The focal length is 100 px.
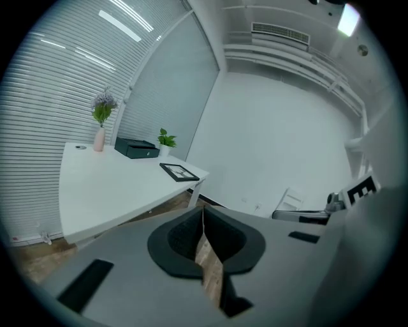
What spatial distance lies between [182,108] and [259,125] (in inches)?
45.37

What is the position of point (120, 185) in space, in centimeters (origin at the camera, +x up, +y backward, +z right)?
(-7.0, -22.0, -23.9)

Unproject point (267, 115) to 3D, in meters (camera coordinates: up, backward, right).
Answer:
(0.722, -1.263, 1.000)

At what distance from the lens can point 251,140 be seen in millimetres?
1355

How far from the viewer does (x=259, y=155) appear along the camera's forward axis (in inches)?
52.02

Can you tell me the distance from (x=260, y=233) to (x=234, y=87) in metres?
2.005

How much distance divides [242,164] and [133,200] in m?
1.432

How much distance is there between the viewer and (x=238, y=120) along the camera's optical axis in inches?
55.44

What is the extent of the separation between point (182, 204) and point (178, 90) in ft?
4.846

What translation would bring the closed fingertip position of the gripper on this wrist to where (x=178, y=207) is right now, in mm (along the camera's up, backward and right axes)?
(-595, -1166, -373)

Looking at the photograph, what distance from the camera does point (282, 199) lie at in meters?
1.183

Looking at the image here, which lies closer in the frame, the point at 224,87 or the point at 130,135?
the point at 130,135

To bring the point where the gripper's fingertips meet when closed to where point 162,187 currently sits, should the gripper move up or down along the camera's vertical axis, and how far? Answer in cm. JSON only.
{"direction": "down", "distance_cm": 3.6}

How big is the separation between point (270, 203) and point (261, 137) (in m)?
1.038

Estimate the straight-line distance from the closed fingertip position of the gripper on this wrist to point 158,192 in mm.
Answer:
227

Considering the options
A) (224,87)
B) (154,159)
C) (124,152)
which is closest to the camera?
(124,152)

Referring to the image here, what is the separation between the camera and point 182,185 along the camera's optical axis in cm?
39.1

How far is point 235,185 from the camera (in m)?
1.448

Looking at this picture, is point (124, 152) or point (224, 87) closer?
point (124, 152)

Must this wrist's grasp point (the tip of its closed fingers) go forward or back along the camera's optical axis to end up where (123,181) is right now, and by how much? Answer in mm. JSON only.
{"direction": "forward", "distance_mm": 138}

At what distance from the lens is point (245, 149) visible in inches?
54.54

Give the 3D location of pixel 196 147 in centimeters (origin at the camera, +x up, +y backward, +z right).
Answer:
(24.8, -159.9, -12.9)

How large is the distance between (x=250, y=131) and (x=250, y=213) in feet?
4.291

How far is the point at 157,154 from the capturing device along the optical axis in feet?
2.089

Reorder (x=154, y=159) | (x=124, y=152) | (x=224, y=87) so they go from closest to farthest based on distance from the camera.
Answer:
1. (x=124, y=152)
2. (x=154, y=159)
3. (x=224, y=87)

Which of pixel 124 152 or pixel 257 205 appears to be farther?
pixel 257 205

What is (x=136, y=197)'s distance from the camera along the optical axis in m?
0.214
